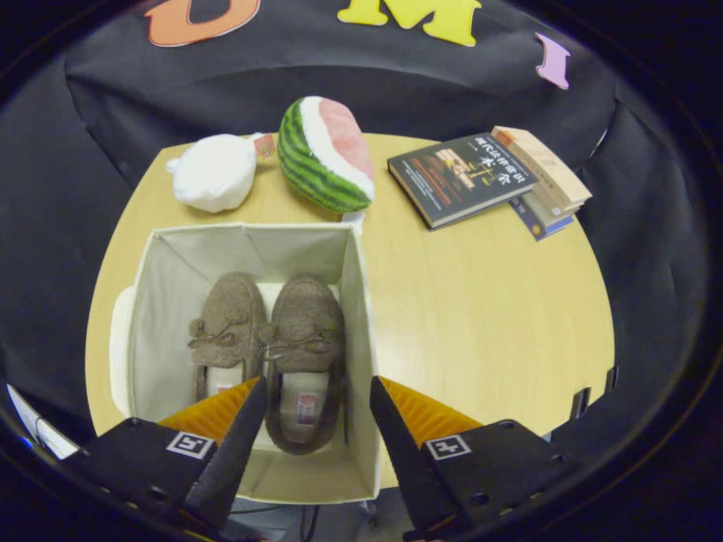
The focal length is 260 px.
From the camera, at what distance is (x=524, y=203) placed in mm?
457

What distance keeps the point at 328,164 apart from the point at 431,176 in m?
0.204

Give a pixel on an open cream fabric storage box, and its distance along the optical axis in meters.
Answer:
(165, 313), 0.197 meters

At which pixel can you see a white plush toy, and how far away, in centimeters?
(214,174), 30.0 centimeters

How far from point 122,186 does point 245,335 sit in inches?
34.27

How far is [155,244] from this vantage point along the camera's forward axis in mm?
183

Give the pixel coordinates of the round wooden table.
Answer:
(481,313)

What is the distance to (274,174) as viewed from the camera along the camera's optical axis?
444 millimetres

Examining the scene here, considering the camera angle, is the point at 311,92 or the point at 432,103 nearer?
the point at 311,92

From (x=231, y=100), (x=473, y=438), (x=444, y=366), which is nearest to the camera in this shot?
(x=473, y=438)

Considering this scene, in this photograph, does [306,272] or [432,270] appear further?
[432,270]

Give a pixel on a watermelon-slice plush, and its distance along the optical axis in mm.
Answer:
[326, 154], 318 mm

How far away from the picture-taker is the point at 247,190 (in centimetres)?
37.1

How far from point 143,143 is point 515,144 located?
3.321ft

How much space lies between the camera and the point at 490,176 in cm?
40.4

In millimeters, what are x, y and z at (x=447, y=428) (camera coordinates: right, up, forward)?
(38, -74, 82)

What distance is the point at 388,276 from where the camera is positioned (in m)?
0.382

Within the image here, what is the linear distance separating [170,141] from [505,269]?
924mm

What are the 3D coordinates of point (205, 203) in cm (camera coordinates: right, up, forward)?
(-23.6, 12.1, 32.6)

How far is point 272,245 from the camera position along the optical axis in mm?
236

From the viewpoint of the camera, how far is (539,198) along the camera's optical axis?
16.15 inches
